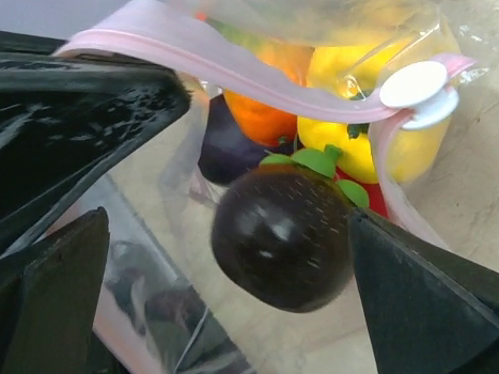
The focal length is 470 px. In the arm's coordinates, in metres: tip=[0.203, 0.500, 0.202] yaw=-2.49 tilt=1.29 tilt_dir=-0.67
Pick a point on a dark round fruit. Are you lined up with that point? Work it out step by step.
Dark round fruit: at (280, 245)
Where the gripper would land, going straight down: (228, 227)
Offset right in the picture ≈ 0.005 m
Offset up in the picture ≈ -0.004 m
Picture right, in the arm's axes = (cos(yaw), sin(yaw)) = (cos(-2.49), sin(-2.49)) = (-0.795, -0.606)
Picture up, in the arm's axes = (-sin(yaw), cos(yaw)) = (0.606, -0.795)
Move = offset right · picture right + offset up · picture up = 0.005 · (-0.795, -0.606) + (-0.004) · (0.606, -0.795) = (-0.006, 0.000) m
Target = tip + move = (0.203, 0.500) + (-0.006, 0.000) = (0.197, 0.500) m
Distance to move = √((-0.006)² + 0.000²) = 0.006 m
Lined up (within 0.02 m)? 0.006 < 0.02, so yes
